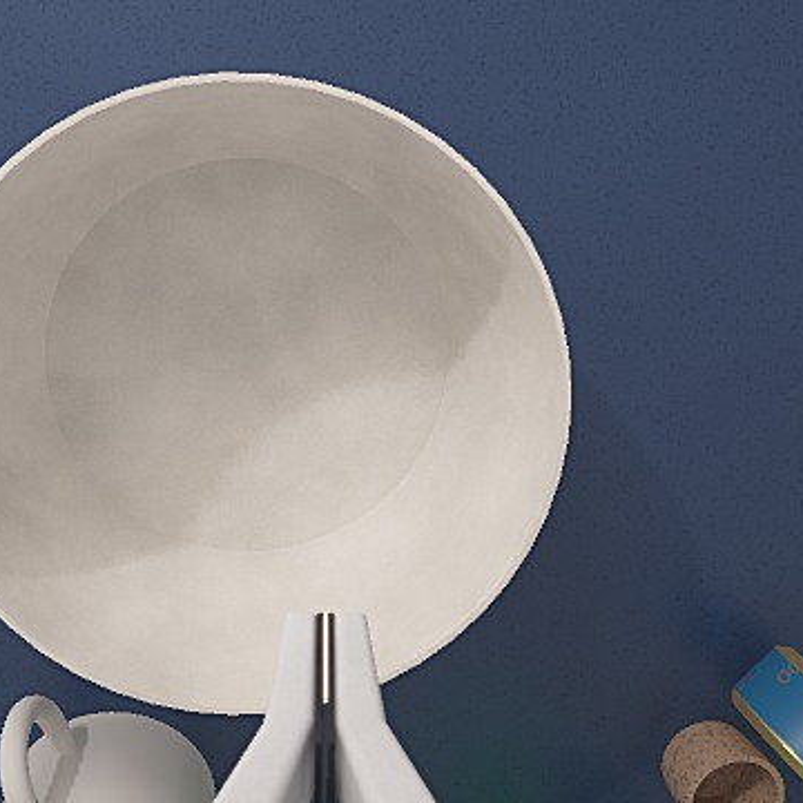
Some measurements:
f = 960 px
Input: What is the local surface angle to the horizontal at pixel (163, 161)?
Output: approximately 61°
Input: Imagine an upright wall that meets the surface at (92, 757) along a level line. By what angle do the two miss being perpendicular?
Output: approximately 90°
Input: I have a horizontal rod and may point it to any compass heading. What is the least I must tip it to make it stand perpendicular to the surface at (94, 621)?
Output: approximately 7°
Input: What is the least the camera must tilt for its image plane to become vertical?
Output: approximately 73°
